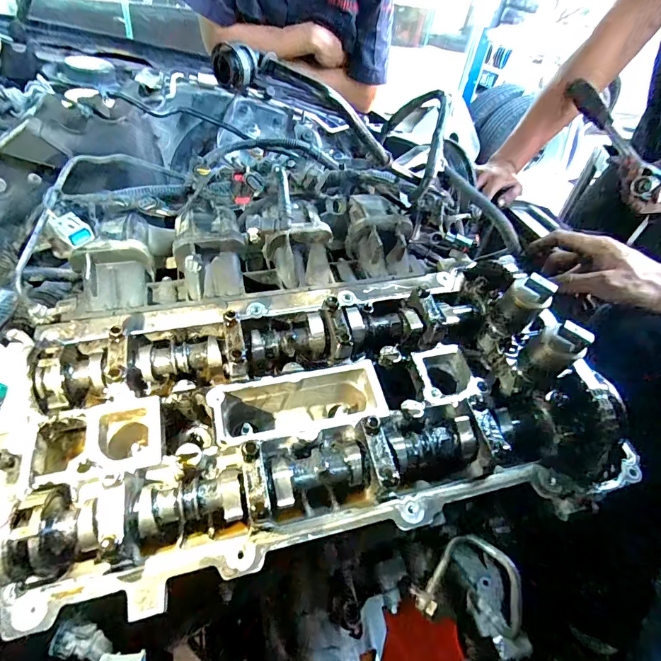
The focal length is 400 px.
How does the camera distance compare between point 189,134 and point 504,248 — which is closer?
point 504,248

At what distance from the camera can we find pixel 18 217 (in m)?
0.530

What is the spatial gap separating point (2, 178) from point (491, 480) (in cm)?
66.2

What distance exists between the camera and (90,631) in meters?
0.267

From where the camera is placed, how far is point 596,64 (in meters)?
0.664

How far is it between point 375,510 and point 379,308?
194mm

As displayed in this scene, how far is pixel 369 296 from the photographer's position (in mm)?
428

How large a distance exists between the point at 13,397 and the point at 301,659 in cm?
44.6

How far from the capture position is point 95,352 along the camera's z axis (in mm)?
358

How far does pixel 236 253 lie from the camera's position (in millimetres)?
407

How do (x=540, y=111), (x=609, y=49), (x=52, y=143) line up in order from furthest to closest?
(x=540, y=111)
(x=609, y=49)
(x=52, y=143)

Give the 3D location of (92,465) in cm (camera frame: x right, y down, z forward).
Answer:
(-17.8, 10.0, 29.7)

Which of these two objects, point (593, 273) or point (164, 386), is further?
point (593, 273)

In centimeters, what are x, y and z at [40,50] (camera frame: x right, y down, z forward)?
(-54.7, -52.9, 70.4)

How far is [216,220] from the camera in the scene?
1.350 ft

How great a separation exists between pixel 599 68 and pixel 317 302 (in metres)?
0.679

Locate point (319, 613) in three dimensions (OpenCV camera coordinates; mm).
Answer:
(-15, 356, 527)

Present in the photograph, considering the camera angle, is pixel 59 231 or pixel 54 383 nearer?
pixel 54 383

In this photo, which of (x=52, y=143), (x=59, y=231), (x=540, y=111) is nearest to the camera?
(x=59, y=231)

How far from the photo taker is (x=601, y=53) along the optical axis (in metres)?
0.635

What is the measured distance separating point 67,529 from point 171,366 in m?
0.132

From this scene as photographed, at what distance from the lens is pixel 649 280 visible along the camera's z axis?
422mm

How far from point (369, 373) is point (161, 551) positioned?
21.4 centimetres
